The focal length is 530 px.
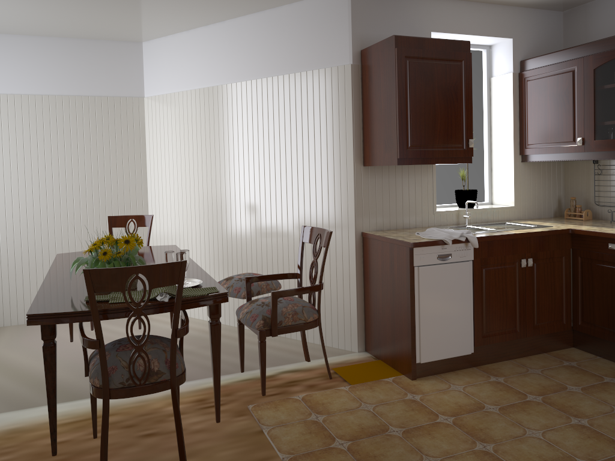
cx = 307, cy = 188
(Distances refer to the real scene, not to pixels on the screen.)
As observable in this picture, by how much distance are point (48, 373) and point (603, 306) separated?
10.2 feet

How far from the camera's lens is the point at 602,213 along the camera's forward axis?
13.0 feet

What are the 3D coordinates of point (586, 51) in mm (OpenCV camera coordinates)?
(1848, -902, 3517)

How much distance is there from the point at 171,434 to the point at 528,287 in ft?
7.53

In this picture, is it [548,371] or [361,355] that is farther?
[361,355]

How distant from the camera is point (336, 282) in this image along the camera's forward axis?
12.1 ft

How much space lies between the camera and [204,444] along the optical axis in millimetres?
2448

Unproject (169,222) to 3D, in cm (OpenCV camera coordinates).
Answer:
(-122, 31, 471)

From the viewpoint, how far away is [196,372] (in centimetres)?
333

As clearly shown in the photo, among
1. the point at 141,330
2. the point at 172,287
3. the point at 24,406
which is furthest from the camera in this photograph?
the point at 141,330

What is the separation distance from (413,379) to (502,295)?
0.78 meters

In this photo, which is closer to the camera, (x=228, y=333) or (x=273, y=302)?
(x=273, y=302)

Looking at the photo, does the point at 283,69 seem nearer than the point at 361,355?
No

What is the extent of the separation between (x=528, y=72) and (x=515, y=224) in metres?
1.15

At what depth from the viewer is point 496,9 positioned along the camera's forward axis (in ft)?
13.1

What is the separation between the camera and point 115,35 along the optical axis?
15.0ft

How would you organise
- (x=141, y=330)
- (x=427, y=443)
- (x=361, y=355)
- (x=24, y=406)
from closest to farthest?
(x=427, y=443)
(x=24, y=406)
(x=361, y=355)
(x=141, y=330)

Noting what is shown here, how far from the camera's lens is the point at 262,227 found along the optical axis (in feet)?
13.3

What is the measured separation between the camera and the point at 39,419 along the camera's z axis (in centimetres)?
275

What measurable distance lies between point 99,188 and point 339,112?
94.3 inches

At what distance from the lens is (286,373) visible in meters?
3.27

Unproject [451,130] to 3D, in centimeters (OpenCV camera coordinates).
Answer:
(89, -36, 330)

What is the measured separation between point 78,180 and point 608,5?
4.45 m
